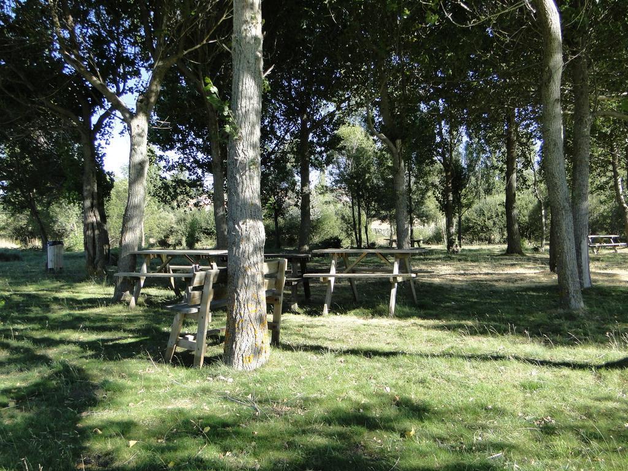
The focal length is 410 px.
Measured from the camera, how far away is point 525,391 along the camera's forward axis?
11.1ft

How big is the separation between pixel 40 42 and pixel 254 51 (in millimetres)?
8103

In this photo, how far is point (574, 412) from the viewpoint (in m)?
2.98

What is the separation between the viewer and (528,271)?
11883mm

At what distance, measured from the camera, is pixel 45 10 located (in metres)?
8.79

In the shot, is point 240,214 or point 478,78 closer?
point 240,214

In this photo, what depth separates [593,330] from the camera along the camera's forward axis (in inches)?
211

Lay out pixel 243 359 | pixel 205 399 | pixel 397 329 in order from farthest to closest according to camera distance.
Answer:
pixel 397 329, pixel 243 359, pixel 205 399

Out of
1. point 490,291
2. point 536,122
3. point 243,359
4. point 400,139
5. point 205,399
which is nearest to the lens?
point 205,399

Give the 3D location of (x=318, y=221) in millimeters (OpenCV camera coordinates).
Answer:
(363, -1136, 32625)

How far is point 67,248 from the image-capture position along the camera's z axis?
3422 centimetres

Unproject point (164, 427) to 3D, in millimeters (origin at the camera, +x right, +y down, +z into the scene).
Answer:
(-1029, 1319, 2840)

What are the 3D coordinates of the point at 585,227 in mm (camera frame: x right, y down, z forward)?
(5590, -158, 8508)

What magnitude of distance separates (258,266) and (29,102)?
1246 cm

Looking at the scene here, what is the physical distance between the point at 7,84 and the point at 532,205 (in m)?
32.3

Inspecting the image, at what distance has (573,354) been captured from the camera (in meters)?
4.37

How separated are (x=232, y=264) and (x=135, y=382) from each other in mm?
1354

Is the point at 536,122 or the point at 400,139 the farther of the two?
the point at 536,122

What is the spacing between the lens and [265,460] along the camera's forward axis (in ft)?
7.95

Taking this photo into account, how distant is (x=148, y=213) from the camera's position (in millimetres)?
42812

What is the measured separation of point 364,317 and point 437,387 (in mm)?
3341

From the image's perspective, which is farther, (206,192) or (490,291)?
(206,192)

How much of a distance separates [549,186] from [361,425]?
214 inches
